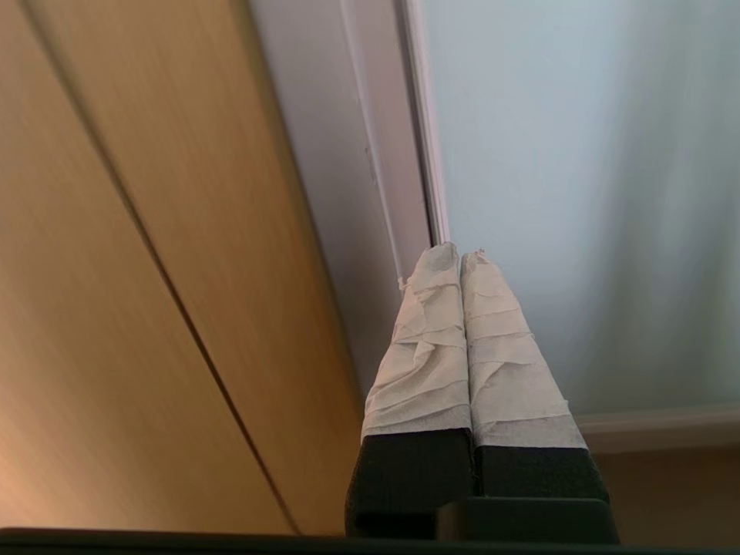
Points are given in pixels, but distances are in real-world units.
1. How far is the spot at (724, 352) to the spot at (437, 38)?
615 mm
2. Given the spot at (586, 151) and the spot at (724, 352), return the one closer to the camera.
the spot at (586, 151)
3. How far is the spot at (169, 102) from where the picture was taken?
406 mm
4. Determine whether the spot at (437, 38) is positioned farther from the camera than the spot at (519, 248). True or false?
false
